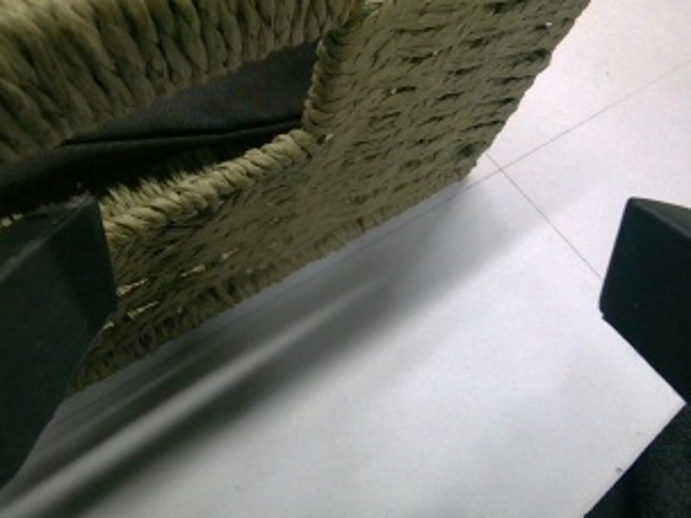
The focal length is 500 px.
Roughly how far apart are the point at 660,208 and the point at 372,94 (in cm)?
5.9

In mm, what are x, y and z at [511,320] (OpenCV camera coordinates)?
(58, 22, 176)

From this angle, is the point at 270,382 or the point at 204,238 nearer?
the point at 204,238

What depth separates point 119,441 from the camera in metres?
0.133

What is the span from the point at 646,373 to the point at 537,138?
0.347 ft

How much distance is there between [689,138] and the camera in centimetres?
24.5

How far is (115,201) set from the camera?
0.158 m

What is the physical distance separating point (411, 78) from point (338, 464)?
0.105 m

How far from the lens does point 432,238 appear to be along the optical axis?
7.29 inches

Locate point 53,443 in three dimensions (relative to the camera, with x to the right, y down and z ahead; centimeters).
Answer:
(-7.9, 5.0, 12.9)

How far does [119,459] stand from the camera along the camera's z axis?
0.429 ft

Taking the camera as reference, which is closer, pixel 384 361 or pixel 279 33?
pixel 279 33

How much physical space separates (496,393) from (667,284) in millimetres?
92

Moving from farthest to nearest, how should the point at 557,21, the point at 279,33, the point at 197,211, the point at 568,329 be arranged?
the point at 568,329, the point at 557,21, the point at 197,211, the point at 279,33

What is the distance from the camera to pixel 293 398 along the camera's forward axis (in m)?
0.148

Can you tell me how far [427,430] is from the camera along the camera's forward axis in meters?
0.152

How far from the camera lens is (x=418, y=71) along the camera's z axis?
111mm

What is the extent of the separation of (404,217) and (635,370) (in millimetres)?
98

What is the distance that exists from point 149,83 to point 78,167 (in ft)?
0.352

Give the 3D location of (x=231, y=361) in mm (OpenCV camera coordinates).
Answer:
(-35, 31, 149)

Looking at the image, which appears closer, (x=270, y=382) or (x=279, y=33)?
(x=279, y=33)

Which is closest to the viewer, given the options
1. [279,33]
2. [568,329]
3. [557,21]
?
[279,33]

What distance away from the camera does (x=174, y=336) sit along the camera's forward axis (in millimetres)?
147
